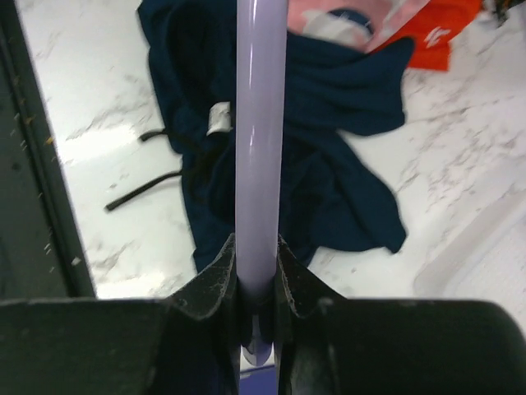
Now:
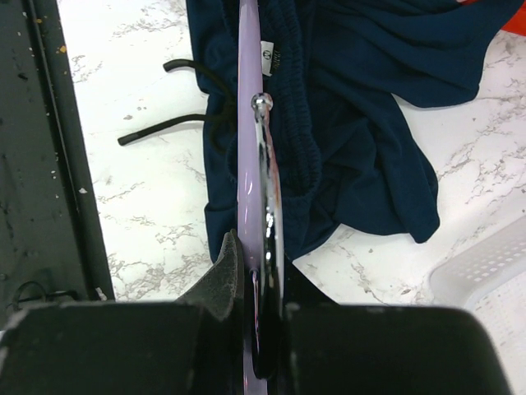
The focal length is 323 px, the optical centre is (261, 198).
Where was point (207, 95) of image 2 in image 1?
[181, 155]
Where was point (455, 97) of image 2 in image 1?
[389, 124]
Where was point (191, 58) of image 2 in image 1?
[162, 126]
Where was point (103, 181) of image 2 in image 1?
[94, 247]
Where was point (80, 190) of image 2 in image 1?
[73, 261]
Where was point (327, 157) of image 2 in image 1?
[293, 189]
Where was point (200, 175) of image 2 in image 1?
[184, 226]
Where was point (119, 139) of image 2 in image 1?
[107, 206]
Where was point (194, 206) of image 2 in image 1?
[182, 257]
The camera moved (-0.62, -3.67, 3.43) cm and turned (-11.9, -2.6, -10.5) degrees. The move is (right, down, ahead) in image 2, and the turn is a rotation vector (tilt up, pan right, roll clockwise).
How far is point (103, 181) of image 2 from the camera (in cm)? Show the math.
Same point in image 1: (94, 247)
Lens distortion: small
Corrected for the turn = (94, 247) rotated by (11.9, 2.6, 10.5) degrees = (112, 150)
Disparity in y = 150 - 181 = -31 px
Pixels from centre = 150 - 198 = -48 px
Depth = (focal length * move down - pixels from centre * move ahead) / disparity = (323 * (-3.67) - (-48) * 3.43) / (-31) = (-1185.41 - (-164.64)) / (-31) = -1020.77 / (-31) = 32.9 cm
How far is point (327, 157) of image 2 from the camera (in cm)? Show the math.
Same point in image 1: (293, 189)
Lens distortion: small
Corrected for the turn = (293, 189) rotated by (11.9, 2.6, 10.5) degrees = (316, 128)
Disparity in y = 128 - 157 = -29 px
Pixels from centre = 128 - 198 = -70 px
Depth = (focal length * move down - pixels from centre * move ahead) / disparity = (323 * (-3.67) - (-70) * 3.43) / (-29) = (-1185.41 - (-240.1)) / (-29) = -945.31 / (-29) = 32.6 cm
